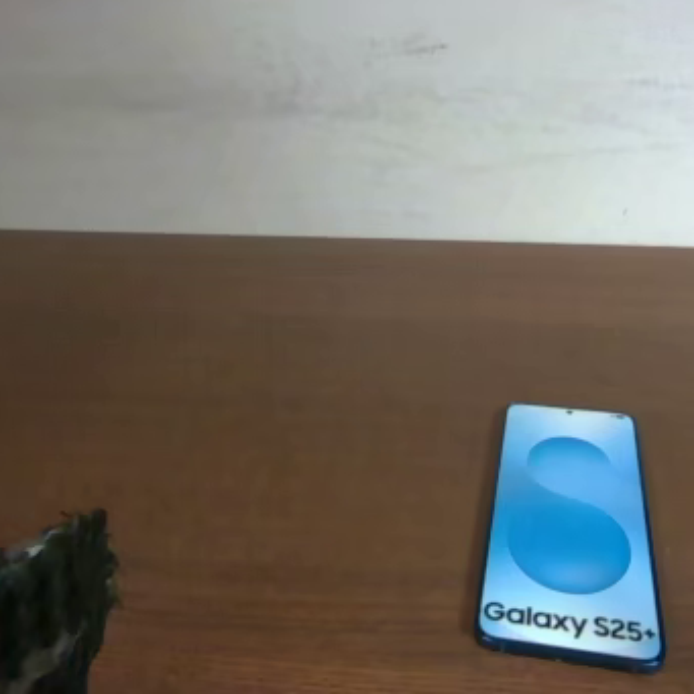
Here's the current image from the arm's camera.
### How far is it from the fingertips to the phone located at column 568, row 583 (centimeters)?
21.6

